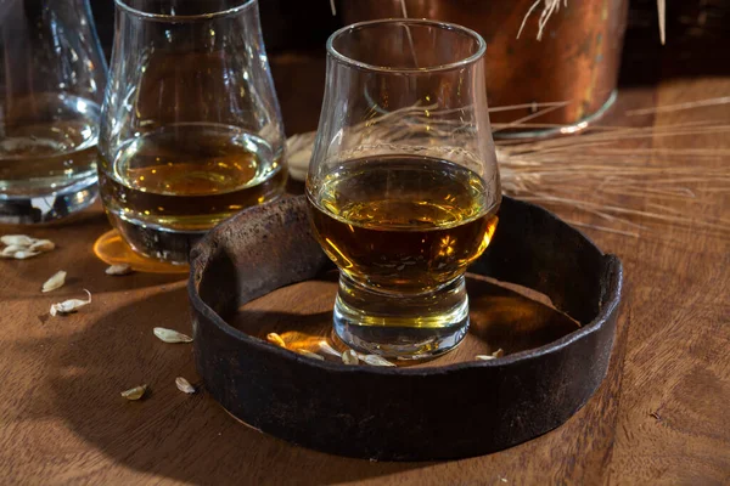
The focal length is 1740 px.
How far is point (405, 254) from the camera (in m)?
0.57
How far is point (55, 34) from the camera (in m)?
0.69
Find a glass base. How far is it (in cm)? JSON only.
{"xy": [402, 320], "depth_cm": 58.9}
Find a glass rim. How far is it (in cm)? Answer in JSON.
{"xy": [410, 22], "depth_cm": 59.0}
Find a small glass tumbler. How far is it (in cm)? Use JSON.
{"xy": [404, 182], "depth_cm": 59.5}
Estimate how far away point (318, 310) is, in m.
0.63
